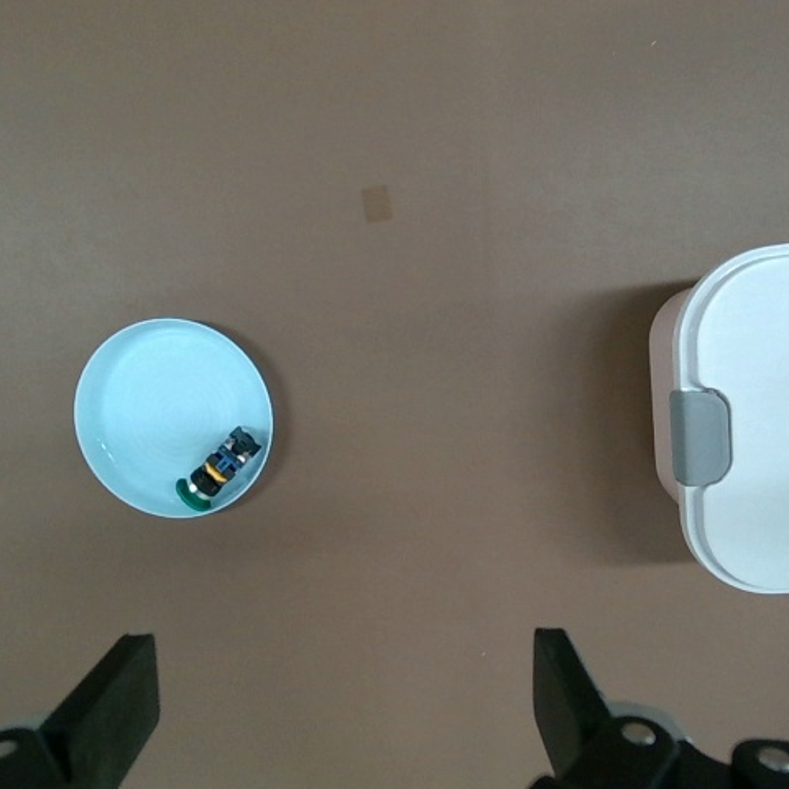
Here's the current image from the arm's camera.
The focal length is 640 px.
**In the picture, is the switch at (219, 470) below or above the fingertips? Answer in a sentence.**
The switch at (219, 470) appears above the fingertips in the picture.

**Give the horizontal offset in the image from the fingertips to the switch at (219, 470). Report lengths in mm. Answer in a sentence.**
Lining my fingers up with the switch at (219, 470) takes a sideways move of 141 millimeters to the left.

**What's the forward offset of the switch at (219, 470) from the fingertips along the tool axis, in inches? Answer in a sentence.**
Along the tool axis, the switch at (219, 470) sits beyond the tool tip by 15.6 inches.

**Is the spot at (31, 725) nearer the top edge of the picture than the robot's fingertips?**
No.

